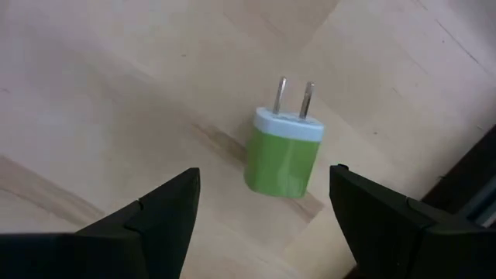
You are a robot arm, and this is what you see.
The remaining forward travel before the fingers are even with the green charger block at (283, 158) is 12 mm.
